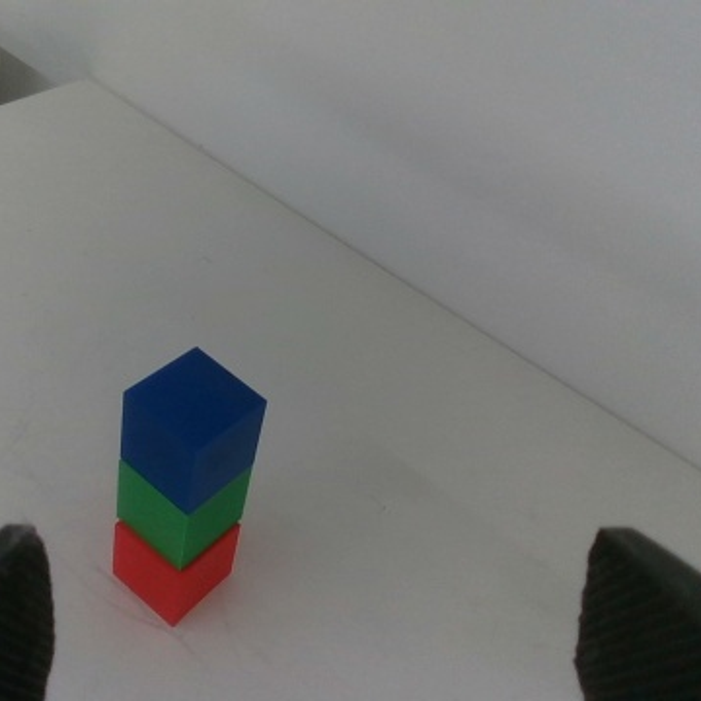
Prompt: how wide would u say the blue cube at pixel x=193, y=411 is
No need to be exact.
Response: around 0.07 metres

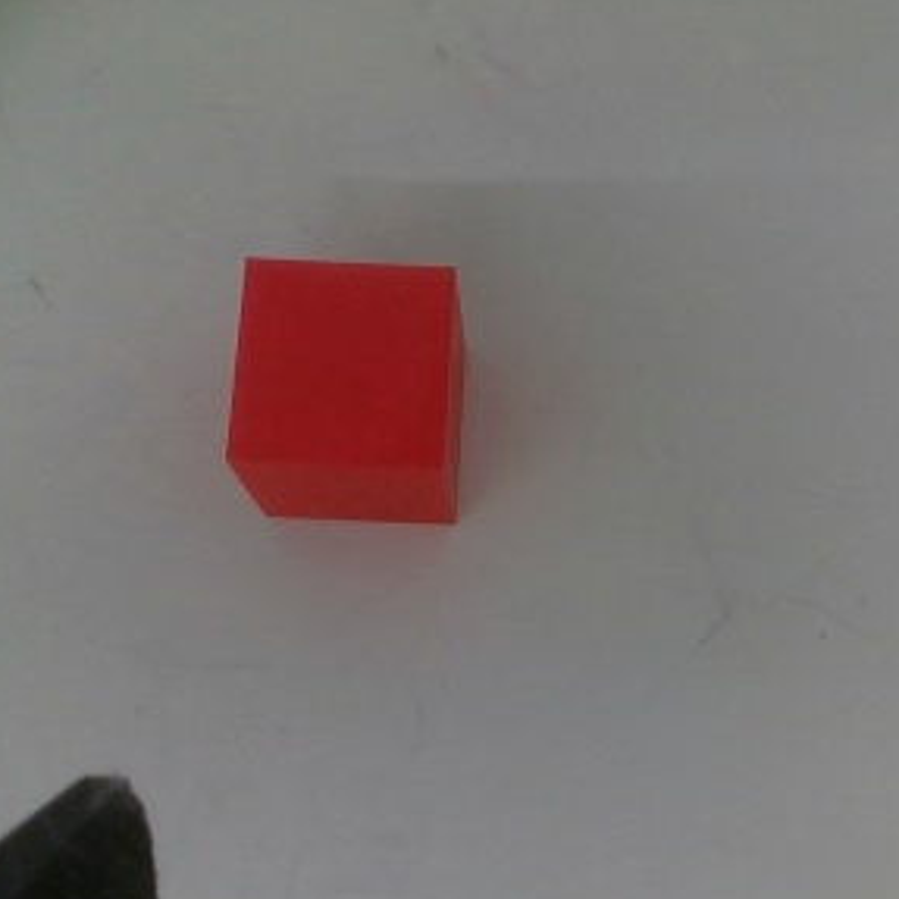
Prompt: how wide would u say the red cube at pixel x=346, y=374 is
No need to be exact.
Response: around 0.05 metres

